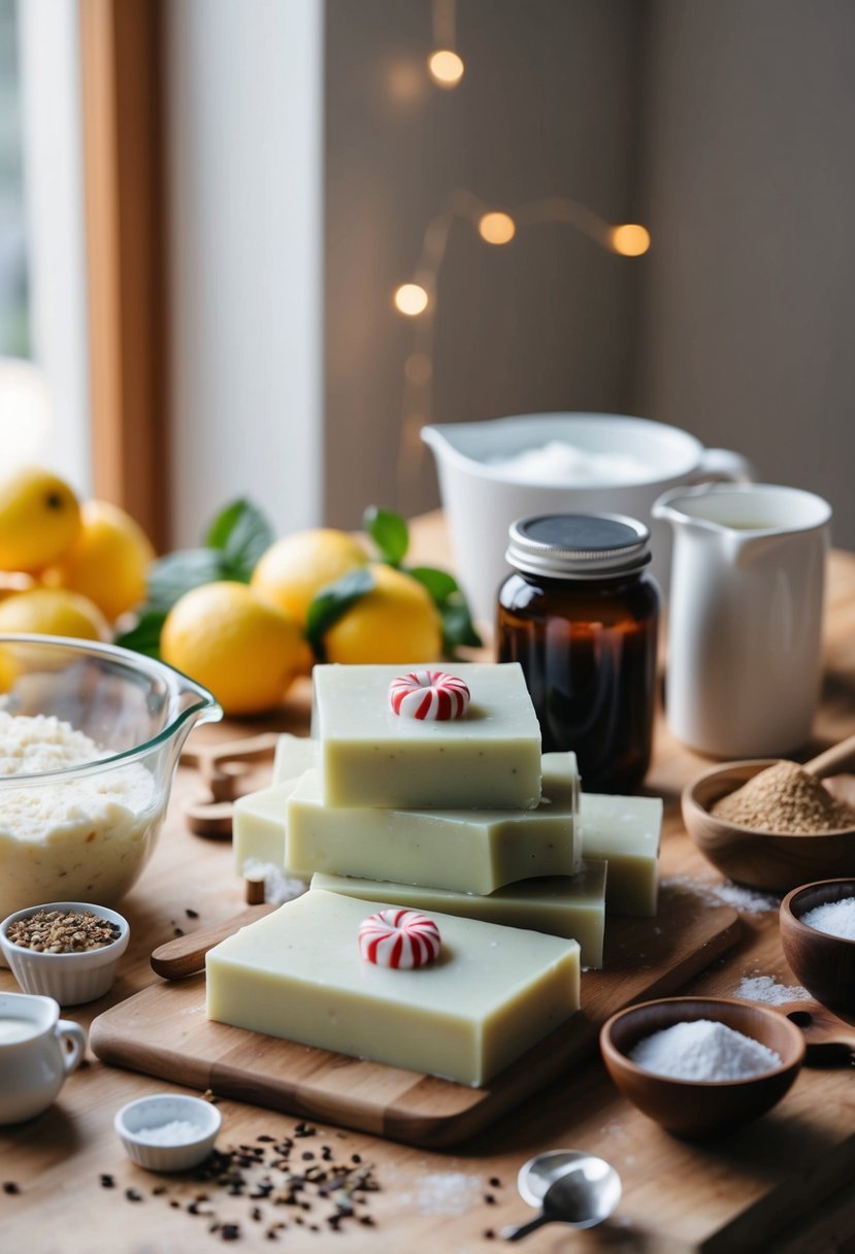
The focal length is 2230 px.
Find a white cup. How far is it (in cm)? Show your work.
Position in the image: (589, 489)
Edges: (444, 504), (745, 459)
Size in pixels = sqrt((745 - 444)**2 + (504 - 459)**2) = 304 px
Physical size ~ 17.3 cm
Depth = focal length * physical size / size in pixels = 2230 * 17.3 / 304 = 126.9 cm
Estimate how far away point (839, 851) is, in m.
1.007
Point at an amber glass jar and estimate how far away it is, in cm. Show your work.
Position in the image: (585, 639)
Edges: (562, 515), (612, 790)
Size in pixels = sqrt((612 - 562)**2 + (790 - 515)**2) = 280 px
Physical size ~ 13.6 cm
Depth = focal length * physical size / size in pixels = 2230 * 13.6 / 280 = 108.3 cm
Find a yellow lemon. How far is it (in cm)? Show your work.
Position in the image: (233, 646)
Edges: (172, 607), (291, 681)
Size in pixels = sqrt((291 - 172)**2 + (681 - 607)**2) = 140 px
Physical size ~ 7.4 cm
Depth = focal length * physical size / size in pixels = 2230 * 7.4 / 140 = 117.9 cm
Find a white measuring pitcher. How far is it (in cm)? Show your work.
Position in the image: (744, 616)
Edges: (741, 756), (749, 483)
Size in pixels = sqrt((749 - 741)**2 + (756 - 483)**2) = 273 px
Physical size ~ 14.1 cm
Depth = focal length * physical size / size in pixels = 2230 * 14.1 / 273 = 115.2 cm
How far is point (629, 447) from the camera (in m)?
1.340
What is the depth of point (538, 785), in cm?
95.5
